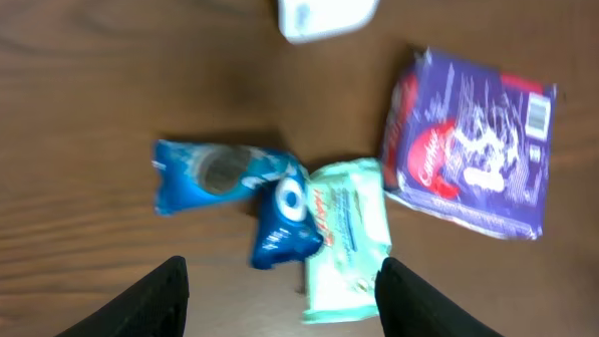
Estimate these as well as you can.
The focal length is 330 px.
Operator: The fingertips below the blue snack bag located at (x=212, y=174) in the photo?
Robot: Yes.
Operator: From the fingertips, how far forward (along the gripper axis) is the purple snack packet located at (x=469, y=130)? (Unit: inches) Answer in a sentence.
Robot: The approach depth from the fingertips to the purple snack packet located at (x=469, y=130) is about 6.3 in.
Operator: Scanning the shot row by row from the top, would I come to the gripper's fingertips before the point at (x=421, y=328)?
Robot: Yes.
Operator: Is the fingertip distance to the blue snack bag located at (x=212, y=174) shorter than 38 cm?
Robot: yes
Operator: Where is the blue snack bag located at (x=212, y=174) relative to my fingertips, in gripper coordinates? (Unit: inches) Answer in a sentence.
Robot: The hand-frame displacement from the fingertips to the blue snack bag located at (x=212, y=174) is 2.1 in left, 2.0 in down and 6.0 in forward.
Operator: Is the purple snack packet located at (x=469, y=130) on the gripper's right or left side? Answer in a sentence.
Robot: Relative to the end effector, the purple snack packet located at (x=469, y=130) falls on the right.
